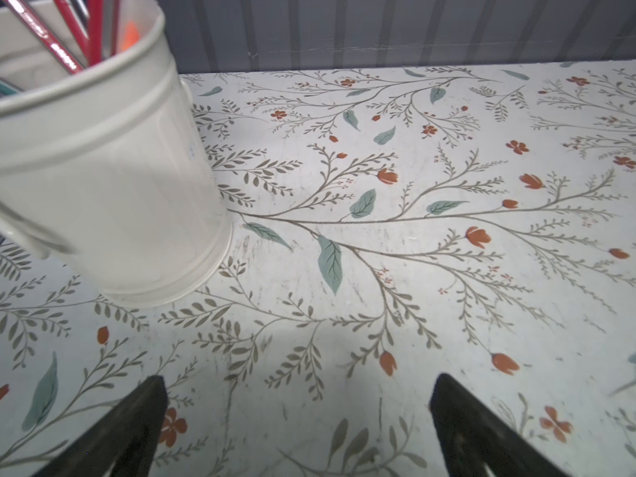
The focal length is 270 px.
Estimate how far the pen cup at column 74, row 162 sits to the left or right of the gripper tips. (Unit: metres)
Roughly 0.074 m to the left.

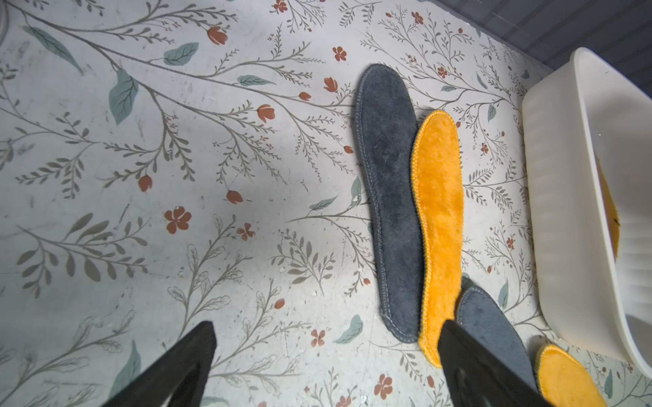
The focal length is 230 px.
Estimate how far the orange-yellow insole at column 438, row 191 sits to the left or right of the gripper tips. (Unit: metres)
Roughly 0.115 m to the right.

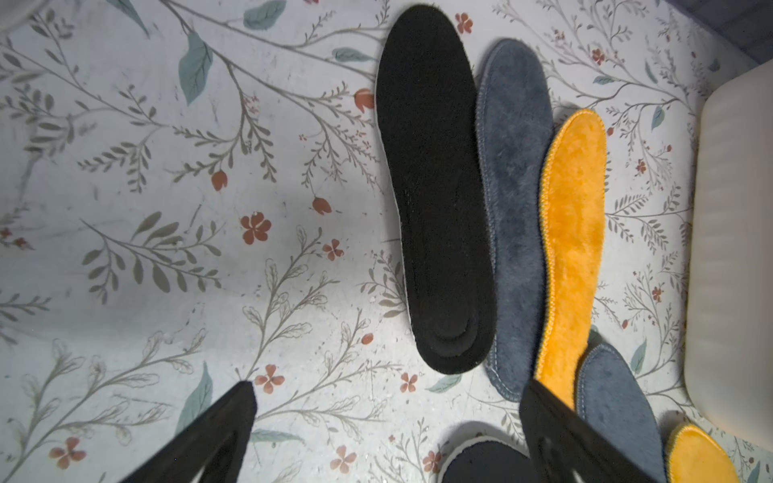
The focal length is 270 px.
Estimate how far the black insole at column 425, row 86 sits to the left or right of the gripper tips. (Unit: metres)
Roughly 0.028 m to the right.

